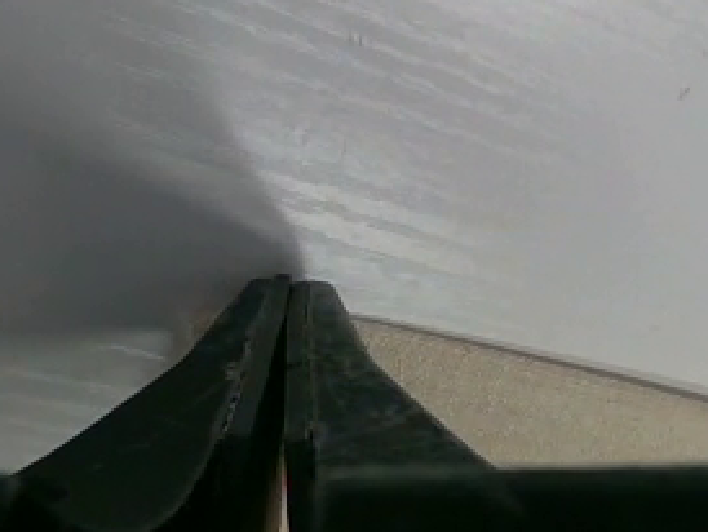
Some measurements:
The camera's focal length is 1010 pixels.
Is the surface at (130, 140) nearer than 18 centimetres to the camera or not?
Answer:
Yes
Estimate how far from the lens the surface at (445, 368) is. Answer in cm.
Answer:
17.5 centimetres
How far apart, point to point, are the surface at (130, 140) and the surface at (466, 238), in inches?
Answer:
2.3 inches
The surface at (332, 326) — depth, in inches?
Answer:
4.7 inches
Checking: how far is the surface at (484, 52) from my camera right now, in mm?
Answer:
143 millimetres
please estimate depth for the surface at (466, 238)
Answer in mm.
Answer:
161 millimetres
